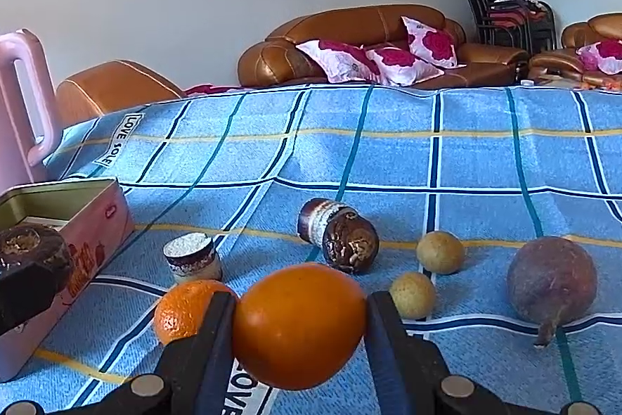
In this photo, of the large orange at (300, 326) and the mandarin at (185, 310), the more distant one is the mandarin.
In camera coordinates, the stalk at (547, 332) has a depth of seven inches.
